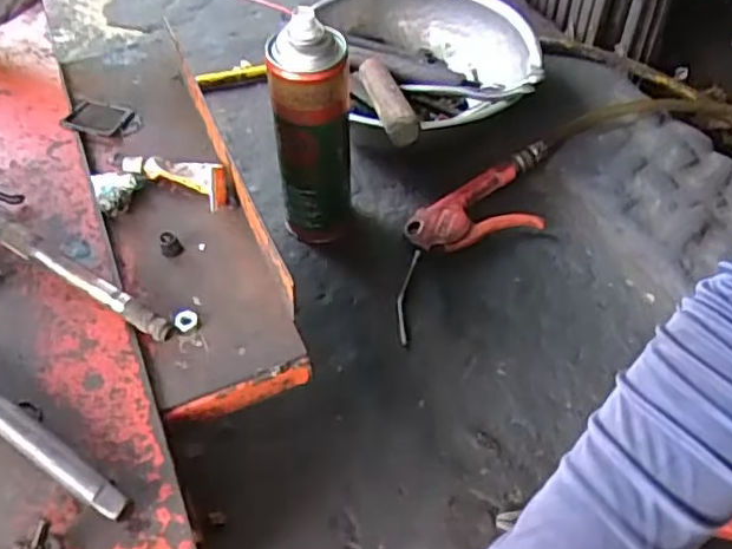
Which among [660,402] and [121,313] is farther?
[121,313]

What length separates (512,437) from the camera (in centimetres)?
55.7

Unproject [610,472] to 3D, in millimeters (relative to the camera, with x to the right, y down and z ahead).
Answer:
(118, 95, 343)

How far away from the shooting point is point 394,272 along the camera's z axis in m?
0.644

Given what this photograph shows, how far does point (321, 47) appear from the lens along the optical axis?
1.725ft

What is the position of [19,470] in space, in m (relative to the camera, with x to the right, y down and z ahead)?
(-0.175, 0.099, 0.365)

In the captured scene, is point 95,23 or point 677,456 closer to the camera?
point 677,456

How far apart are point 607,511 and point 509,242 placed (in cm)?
36.5

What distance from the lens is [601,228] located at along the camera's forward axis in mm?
672

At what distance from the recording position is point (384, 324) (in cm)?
61.9

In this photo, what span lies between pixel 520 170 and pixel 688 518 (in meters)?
0.435

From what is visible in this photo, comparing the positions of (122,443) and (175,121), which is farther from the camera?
(175,121)

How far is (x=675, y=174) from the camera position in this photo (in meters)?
0.694

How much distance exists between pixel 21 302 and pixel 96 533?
6.15 inches

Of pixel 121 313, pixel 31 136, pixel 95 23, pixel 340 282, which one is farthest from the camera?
pixel 95 23

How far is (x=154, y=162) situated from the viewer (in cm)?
49.2

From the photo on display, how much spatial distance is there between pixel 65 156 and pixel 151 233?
0.102m

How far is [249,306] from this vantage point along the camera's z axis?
1.439 feet

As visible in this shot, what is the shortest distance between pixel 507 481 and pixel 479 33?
0.513 meters

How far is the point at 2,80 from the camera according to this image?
571 millimetres

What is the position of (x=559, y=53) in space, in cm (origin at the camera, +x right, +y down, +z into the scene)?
(23.0, -26.3, 82.8)

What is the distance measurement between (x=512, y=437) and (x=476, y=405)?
0.038 metres

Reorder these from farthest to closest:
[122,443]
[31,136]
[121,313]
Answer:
[31,136] > [121,313] > [122,443]
